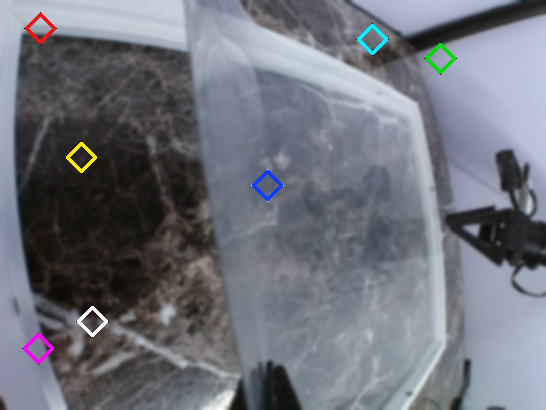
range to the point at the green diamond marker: 52 cm.
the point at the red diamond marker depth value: 9 cm.
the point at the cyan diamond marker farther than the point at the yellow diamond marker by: 24 cm.
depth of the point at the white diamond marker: 10 cm.
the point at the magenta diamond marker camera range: 8 cm.
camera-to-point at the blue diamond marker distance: 17 cm.
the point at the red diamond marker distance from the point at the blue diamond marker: 14 cm.
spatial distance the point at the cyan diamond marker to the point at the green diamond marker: 29 cm.
